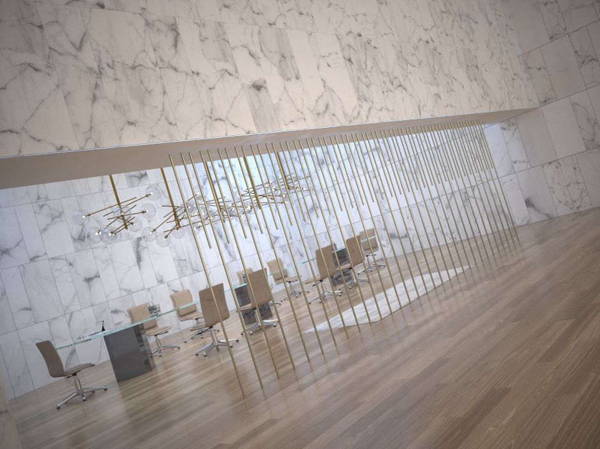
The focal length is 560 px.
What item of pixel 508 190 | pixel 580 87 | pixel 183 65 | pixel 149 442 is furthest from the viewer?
pixel 508 190

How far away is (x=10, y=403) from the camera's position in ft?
34.2

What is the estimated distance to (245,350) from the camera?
26.7ft

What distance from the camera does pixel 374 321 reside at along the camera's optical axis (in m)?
7.15

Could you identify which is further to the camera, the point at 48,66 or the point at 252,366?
the point at 252,366

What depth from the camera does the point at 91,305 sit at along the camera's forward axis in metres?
12.5

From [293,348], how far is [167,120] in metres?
3.36

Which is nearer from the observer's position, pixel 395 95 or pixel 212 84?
pixel 212 84

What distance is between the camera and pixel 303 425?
161 inches

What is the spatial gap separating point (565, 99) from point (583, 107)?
1.36ft

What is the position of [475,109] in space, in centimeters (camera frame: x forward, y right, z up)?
(1007, 315, 207)

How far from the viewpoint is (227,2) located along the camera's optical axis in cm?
613

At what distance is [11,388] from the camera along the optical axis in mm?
11036

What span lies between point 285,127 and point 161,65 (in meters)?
1.58

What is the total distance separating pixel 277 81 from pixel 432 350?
11.2ft

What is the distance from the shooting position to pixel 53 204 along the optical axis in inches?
491

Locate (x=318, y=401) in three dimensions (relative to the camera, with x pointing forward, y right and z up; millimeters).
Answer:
(4573, 149, -1429)

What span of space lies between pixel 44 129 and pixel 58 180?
1056mm

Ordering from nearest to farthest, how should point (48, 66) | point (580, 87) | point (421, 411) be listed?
point (421, 411) < point (48, 66) < point (580, 87)

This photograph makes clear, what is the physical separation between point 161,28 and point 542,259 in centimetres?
582

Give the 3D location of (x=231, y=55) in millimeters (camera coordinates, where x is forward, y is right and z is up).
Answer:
(5983, -723, 1798)

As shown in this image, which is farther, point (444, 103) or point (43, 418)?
point (444, 103)

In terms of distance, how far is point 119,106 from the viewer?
4.86 metres
